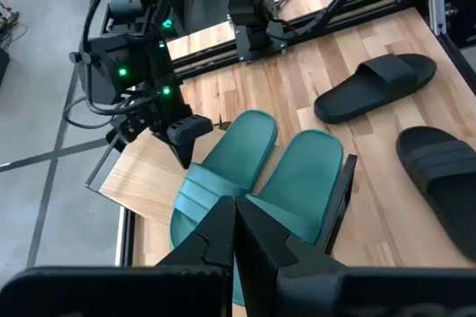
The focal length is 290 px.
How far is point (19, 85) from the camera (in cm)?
288.8
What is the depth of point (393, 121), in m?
0.561
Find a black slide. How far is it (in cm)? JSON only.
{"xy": [390, 76], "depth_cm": 54.3}
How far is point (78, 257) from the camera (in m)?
1.702
